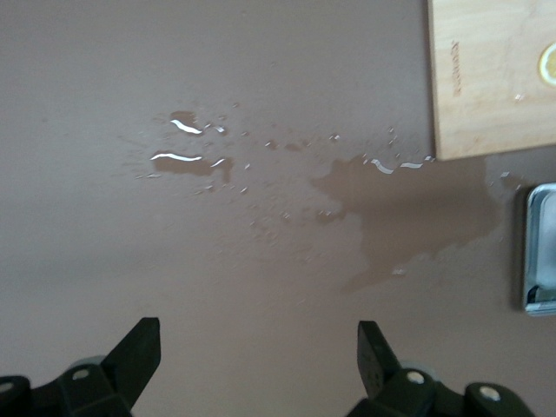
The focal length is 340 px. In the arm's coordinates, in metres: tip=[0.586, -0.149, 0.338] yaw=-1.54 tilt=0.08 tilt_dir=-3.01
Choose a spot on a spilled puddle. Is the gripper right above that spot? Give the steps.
Spilled puddle: pixel (427, 208)
Going straight down, the gripper lands at: (272, 215)
Gap right in the image ≈ 0.233 m
Gap up in the image ≈ 0.007 m
Image right, in the arm's axes = (cos(yaw), sin(yaw)) = (cos(-1.54), sin(-1.54)) = (0.031, -1.000)
Image up, in the arm's axes = (-sin(yaw), cos(yaw)) = (1.000, 0.031)
Move = gap right × image right + gap up × image up = 0.233 × (0.031, -1.000) + 0.007 × (1.000, 0.031) = (0.014, -0.233) m
New position = tip + move = (0.586, -0.149) + (0.014, -0.233) = (0.600, -0.382) m
Length of the move = √(0.014² + (-0.233)²) = 0.233 m
Lined up (within 0.02 m)? 0.233 ≥ 0.02, so no
